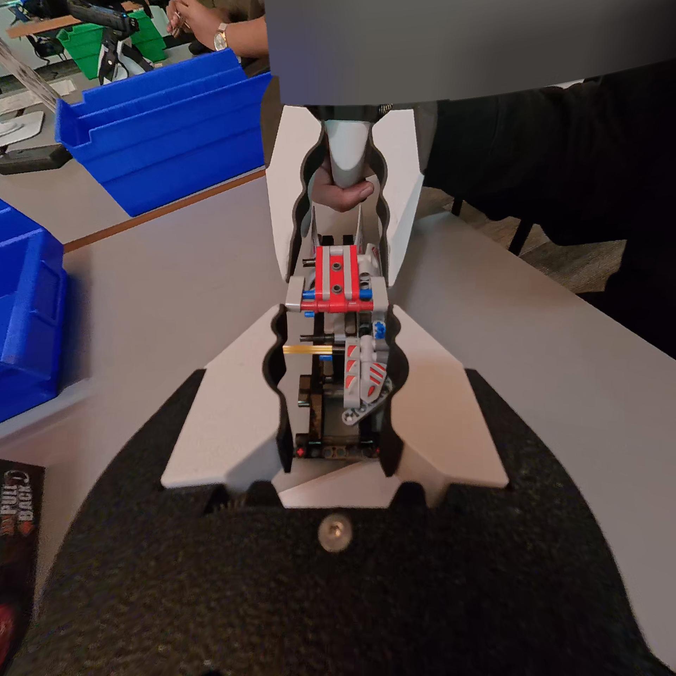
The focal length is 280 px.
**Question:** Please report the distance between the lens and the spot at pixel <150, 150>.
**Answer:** 35.7 cm

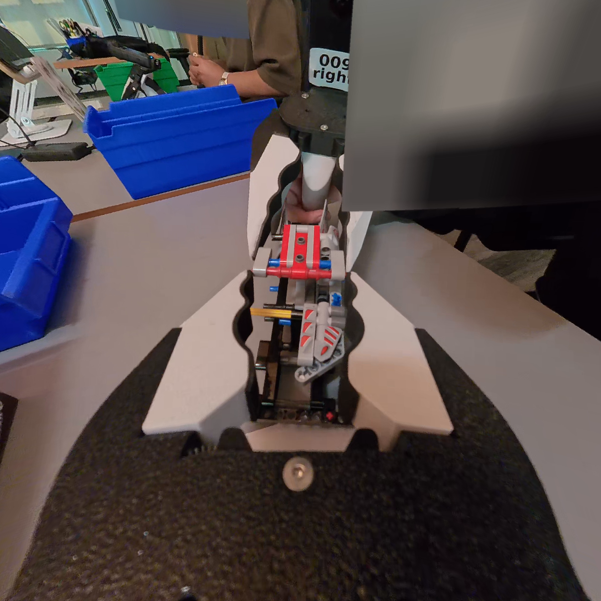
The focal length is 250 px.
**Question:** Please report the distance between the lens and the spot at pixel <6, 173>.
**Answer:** 29.2 cm

